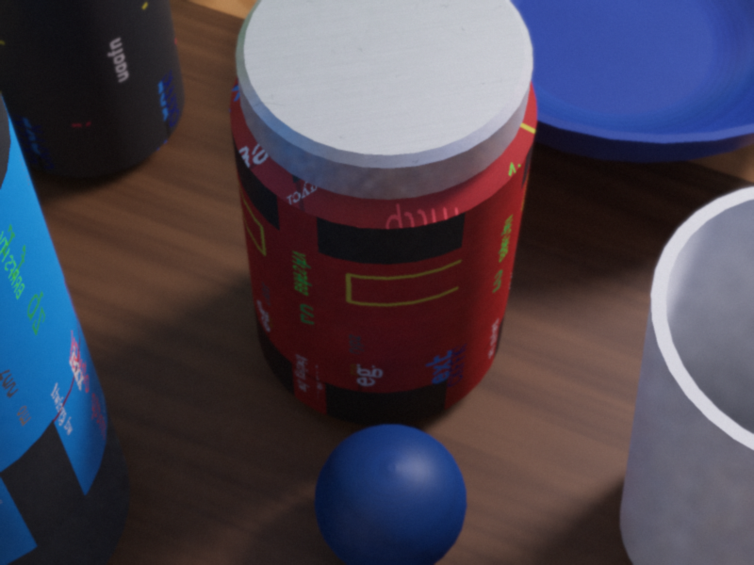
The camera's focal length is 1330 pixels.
Input: what is the distance from camera to the point at (162, 65) minus the distance to the ball at (390, 498)
Output: 3.2 inches.
Input: Estimate the camera's range to the jar at (382, 195).
Output: 11.4 inches.
Input: How far off is the point at (170, 201) from whoever took this picture?
Output: 16.8 inches.
Input: What's the camera's distance to the point at (525, 181)?
Output: 12.7 inches.
Input: Estimate the distance between the camera and the point at (71, 148).
Output: 16.2 inches.
